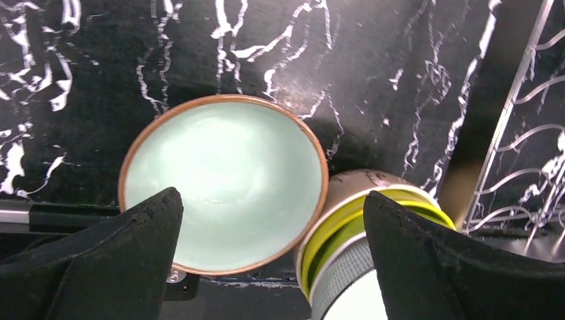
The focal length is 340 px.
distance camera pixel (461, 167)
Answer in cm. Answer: 32.4
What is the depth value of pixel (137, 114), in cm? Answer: 22.6
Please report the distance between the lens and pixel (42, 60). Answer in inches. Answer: 7.8
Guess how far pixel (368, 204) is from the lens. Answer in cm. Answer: 14.7
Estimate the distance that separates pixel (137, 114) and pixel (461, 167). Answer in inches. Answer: 11.3
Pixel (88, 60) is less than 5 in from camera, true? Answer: No
